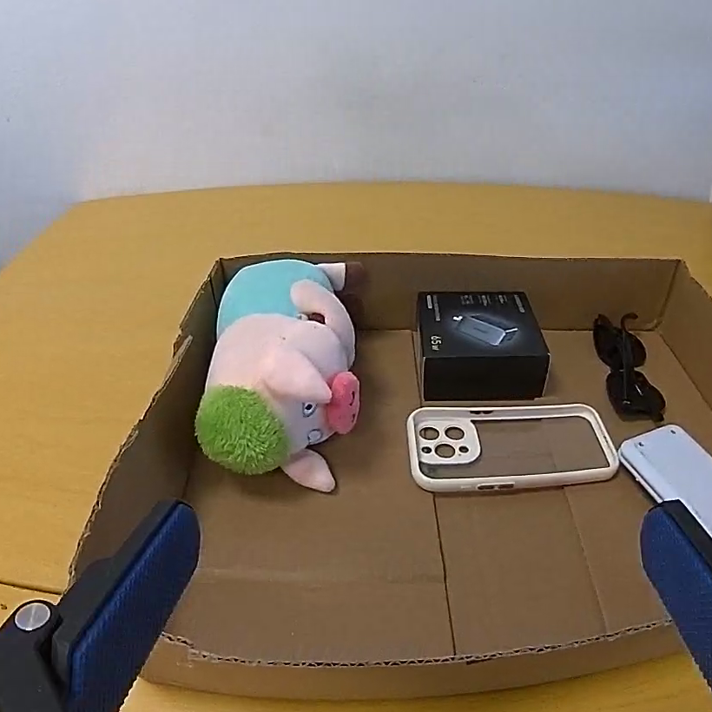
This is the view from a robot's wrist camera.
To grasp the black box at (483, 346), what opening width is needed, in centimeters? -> The black box at (483, 346): about 10.2 centimeters.
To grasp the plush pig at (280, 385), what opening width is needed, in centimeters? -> The plush pig at (280, 385): about 9.7 centimeters.
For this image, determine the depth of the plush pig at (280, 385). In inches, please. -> It's about 12.0 inches away.
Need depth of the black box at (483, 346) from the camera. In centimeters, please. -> About 41.6 centimeters.
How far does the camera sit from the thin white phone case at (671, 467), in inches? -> 13.2 inches or so.
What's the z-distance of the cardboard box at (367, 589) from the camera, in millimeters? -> 283 millimeters.
